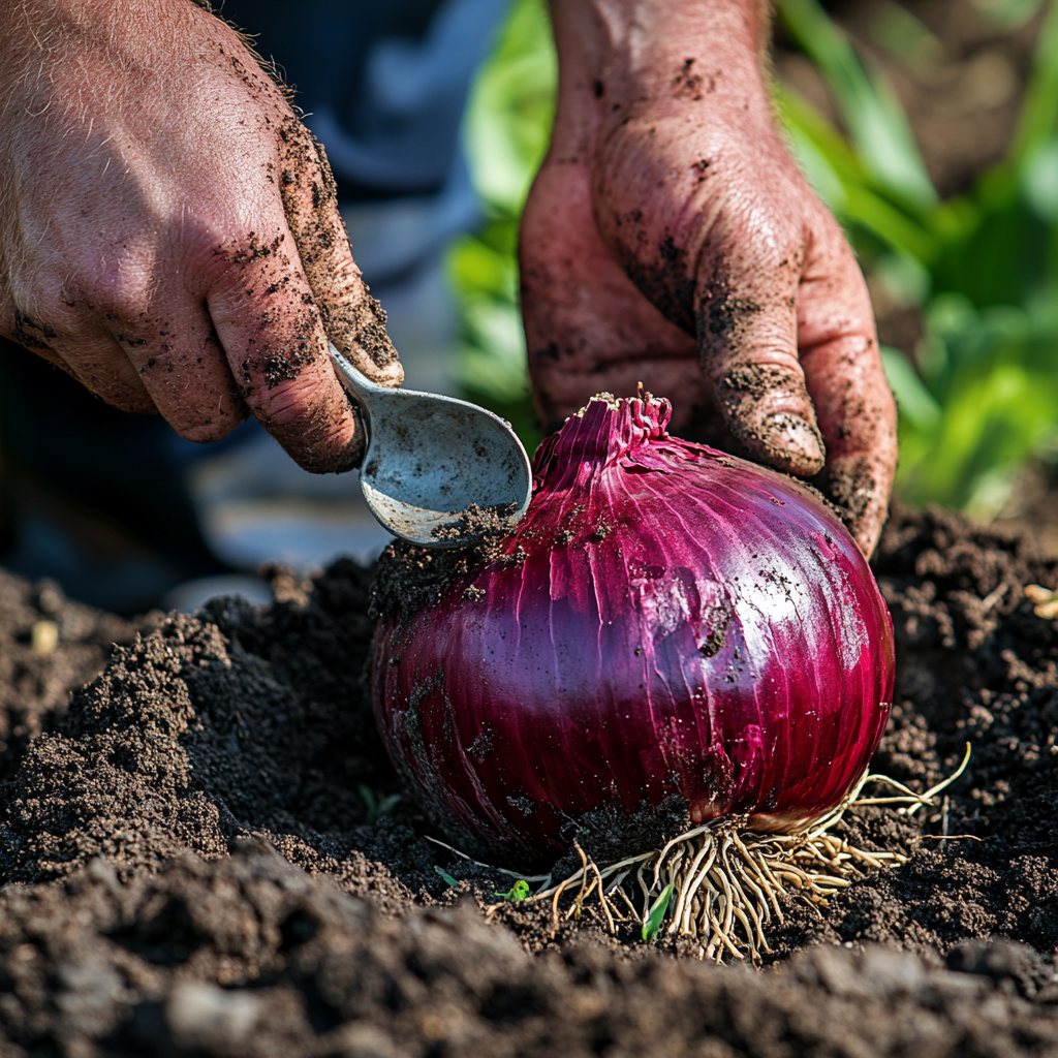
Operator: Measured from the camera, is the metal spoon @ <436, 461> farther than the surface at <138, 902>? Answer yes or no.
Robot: yes
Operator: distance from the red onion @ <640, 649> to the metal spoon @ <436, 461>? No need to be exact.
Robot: 7 cm
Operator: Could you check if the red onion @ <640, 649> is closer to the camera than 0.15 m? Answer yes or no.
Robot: no
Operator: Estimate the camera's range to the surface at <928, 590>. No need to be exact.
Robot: 42 cm
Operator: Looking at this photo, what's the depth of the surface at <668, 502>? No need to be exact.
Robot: 34 cm
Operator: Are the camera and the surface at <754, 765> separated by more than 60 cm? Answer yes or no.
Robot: no
